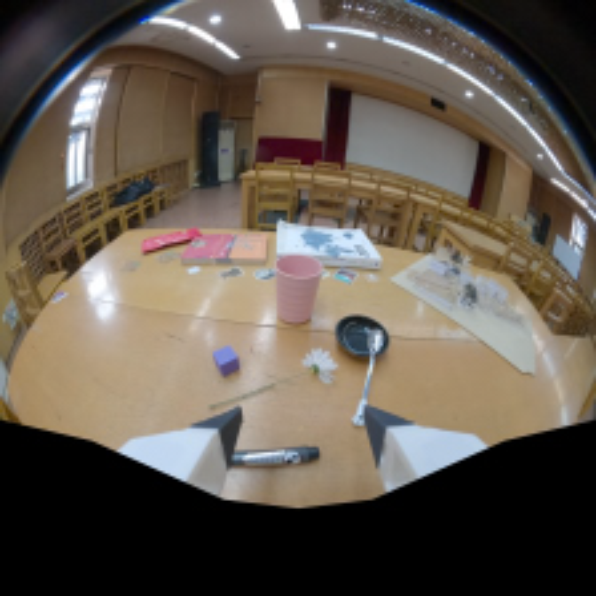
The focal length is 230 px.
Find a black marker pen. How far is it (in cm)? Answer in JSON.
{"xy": [286, 456], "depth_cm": 21.5}
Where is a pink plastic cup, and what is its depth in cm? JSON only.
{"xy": [294, 283], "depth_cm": 36.0}
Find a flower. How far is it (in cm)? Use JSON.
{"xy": [320, 365], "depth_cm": 32.1}
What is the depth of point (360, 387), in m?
0.320
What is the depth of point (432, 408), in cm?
28.6
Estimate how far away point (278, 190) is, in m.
2.045
